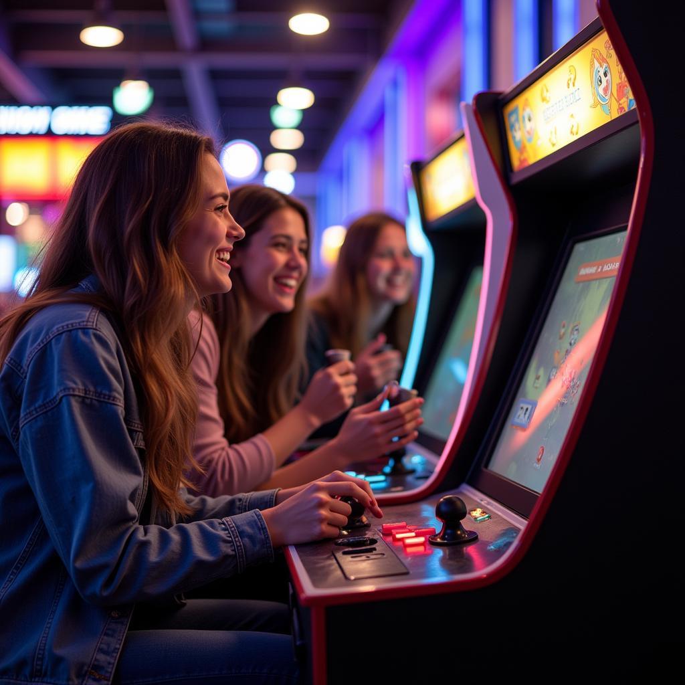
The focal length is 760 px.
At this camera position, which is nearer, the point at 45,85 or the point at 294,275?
the point at 294,275

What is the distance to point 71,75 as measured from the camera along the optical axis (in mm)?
8133

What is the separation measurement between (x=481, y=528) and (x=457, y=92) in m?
4.75

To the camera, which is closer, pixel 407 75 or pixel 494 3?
pixel 494 3

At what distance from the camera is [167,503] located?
4.09ft

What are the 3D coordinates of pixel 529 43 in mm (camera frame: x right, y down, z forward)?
(804, -1287, 3250)

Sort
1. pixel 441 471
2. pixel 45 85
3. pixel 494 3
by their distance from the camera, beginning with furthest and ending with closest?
pixel 45 85 > pixel 494 3 > pixel 441 471

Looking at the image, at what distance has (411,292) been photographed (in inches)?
127

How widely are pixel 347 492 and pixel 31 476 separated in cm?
49

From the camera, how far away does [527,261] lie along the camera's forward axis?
162cm

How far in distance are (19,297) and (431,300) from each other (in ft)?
4.13

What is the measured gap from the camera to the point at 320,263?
13.7 m

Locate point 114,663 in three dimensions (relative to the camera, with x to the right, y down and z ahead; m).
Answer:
(-0.33, 0.46, 1.09)

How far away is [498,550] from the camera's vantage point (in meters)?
1.16

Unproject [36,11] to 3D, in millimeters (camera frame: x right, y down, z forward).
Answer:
(-2386, -2579, 5895)

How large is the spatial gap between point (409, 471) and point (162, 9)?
5258 mm

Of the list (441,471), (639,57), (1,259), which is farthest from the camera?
(1,259)

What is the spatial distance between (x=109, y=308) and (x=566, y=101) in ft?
2.83

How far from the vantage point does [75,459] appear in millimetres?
1036

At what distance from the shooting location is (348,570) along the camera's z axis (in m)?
1.07

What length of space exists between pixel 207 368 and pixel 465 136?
2.79 feet

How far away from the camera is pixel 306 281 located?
7.51ft

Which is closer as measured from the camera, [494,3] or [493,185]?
[493,185]
